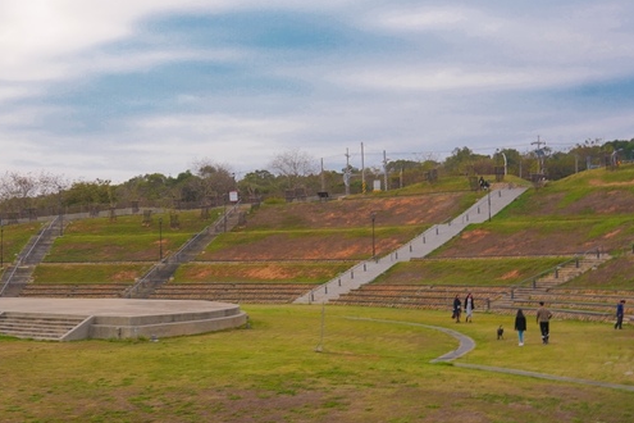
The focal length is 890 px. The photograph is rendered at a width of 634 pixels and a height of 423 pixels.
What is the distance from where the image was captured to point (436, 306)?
51.1 m

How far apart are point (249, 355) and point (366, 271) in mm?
34919

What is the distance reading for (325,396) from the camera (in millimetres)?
22031

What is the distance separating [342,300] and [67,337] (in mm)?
25696

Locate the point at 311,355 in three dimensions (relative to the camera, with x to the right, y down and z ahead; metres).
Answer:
(-0.23, 4.62, 29.53)

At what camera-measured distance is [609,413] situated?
20593 mm

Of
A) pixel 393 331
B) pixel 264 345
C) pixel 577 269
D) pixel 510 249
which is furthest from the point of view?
pixel 510 249

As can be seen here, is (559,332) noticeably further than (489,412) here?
Yes

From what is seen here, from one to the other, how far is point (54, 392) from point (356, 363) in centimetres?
928

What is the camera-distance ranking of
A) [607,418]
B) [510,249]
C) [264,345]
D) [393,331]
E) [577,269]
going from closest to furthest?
[607,418]
[264,345]
[393,331]
[577,269]
[510,249]

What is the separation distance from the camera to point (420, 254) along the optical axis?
67711 mm

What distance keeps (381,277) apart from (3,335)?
31.0 m

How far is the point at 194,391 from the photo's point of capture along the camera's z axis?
74.7ft

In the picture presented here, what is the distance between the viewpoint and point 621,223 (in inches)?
2521

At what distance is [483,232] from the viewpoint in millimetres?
70774

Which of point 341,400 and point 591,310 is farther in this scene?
point 591,310

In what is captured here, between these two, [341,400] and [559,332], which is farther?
[559,332]

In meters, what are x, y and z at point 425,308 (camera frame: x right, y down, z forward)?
(5.82, 5.25, 51.00)

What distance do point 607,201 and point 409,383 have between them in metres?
56.3

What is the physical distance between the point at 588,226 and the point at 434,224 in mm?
13632

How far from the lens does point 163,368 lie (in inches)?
1050

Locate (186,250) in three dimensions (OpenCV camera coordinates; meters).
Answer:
(-11.28, 3.40, 76.78)

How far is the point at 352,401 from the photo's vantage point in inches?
842
